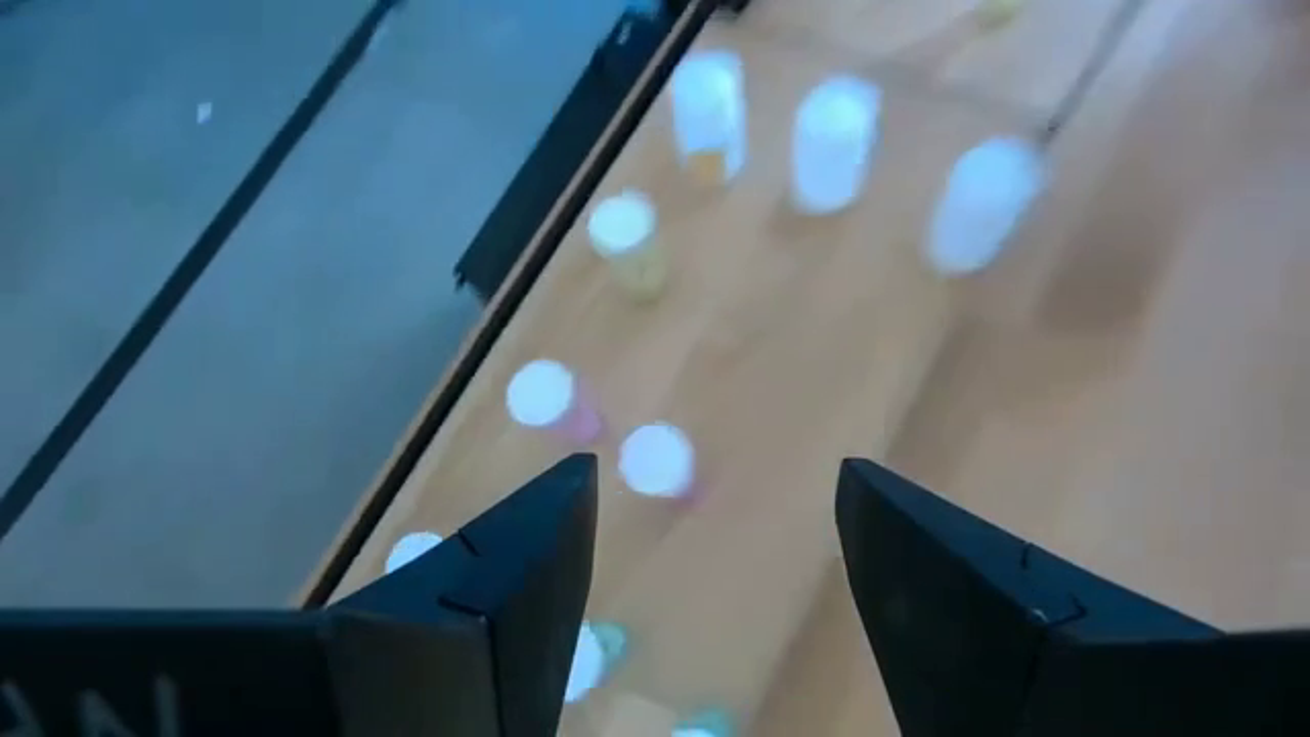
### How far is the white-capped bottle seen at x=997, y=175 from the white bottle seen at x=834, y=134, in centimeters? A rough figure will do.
Somewhere around 7 cm.

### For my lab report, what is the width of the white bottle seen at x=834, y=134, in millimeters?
Approximately 39 mm.

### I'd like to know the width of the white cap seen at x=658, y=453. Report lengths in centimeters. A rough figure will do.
Maybe 3 cm.

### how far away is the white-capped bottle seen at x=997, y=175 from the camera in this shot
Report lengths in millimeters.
It's about 261 mm away.

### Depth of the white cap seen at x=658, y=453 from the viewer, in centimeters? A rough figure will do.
Estimated at 25 cm.

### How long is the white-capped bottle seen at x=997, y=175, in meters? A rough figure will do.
0.07 m or so.

